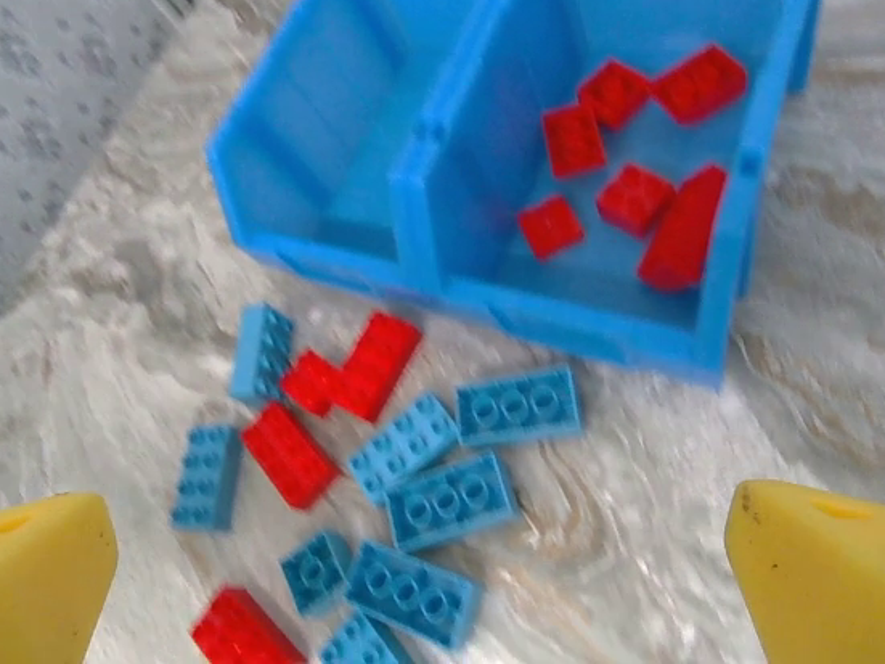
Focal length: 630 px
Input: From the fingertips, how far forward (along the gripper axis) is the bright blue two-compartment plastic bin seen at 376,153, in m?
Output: About 0.408 meters.
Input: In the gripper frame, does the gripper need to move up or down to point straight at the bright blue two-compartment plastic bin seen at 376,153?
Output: Down.
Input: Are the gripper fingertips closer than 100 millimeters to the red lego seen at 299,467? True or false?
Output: False.
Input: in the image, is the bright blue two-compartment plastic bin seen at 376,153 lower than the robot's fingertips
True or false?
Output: False.
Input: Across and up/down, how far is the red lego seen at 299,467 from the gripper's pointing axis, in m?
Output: Left 0.067 meters; down 0.185 meters.
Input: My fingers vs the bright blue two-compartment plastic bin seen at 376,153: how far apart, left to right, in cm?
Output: Left 2.8 centimeters.
